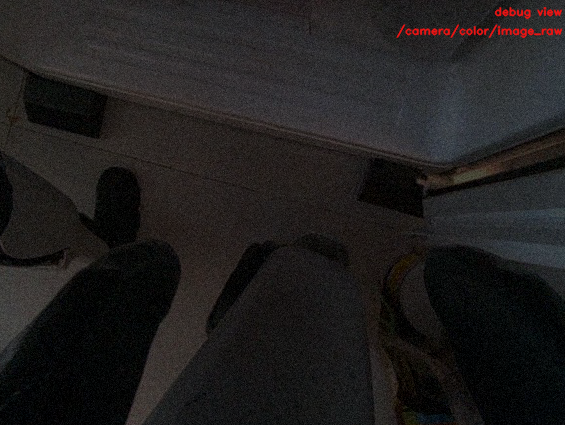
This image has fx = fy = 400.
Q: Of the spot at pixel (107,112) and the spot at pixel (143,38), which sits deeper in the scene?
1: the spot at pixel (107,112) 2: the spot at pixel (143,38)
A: 1
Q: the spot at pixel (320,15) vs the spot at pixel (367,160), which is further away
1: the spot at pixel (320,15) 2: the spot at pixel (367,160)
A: 2
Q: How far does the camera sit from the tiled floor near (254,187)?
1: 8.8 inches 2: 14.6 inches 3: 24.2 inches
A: 3
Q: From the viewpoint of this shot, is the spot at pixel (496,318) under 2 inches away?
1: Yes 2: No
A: 2
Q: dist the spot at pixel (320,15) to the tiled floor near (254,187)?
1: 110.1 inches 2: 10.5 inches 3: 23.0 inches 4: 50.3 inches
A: 2
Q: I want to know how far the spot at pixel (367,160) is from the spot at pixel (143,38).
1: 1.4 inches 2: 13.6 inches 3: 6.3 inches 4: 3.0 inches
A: 2
